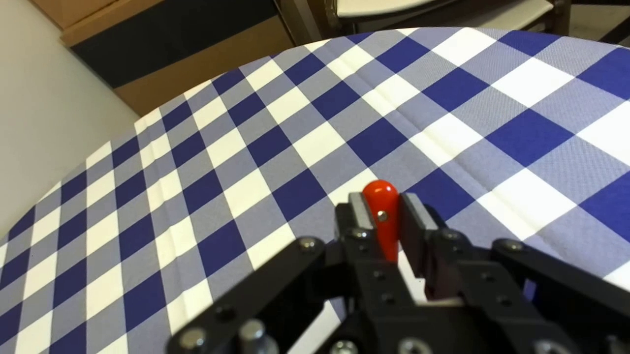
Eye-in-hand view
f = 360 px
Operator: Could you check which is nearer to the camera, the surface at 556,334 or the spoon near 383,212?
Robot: the surface at 556,334
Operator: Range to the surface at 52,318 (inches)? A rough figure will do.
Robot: around 15 in
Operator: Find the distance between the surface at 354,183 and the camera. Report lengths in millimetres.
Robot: around 323 mm
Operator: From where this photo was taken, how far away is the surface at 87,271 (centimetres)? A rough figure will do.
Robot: around 40 cm
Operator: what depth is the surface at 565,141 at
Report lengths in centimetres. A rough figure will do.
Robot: around 27 cm
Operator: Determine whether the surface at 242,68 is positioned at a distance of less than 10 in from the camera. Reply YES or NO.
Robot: NO
